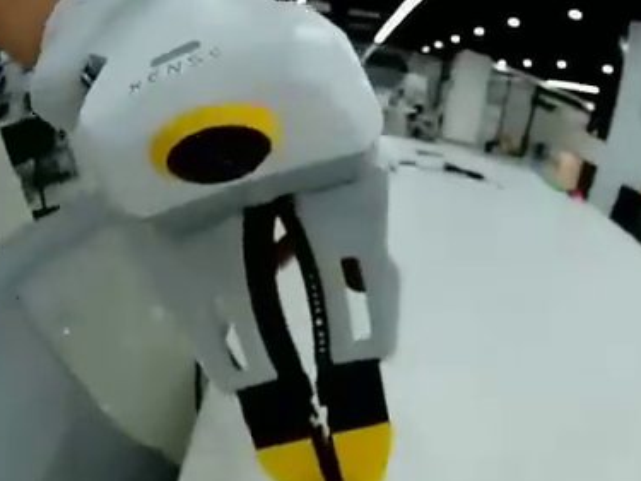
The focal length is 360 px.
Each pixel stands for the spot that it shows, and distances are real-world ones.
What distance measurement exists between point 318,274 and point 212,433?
170 mm

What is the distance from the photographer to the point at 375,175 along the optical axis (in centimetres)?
10.9

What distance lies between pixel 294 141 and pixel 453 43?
429.2cm

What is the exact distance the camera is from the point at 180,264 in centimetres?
11.1

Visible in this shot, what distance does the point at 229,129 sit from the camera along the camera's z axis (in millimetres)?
74

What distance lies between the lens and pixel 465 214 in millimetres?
626

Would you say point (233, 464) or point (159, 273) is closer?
point (159, 273)

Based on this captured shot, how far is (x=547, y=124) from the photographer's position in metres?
3.089

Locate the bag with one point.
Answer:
[103, 480]

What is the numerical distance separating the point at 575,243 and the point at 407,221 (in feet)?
1.306

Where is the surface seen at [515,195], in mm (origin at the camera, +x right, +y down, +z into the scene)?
(481, -133, 814)

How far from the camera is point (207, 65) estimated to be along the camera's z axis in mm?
65

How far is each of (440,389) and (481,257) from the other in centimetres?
27.2

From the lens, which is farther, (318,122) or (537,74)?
(537,74)

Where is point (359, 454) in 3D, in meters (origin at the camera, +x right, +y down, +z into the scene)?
(0.013, 0.072, 0.107)

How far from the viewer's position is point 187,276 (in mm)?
112

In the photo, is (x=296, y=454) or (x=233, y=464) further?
(x=233, y=464)

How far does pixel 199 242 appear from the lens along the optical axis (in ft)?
0.364
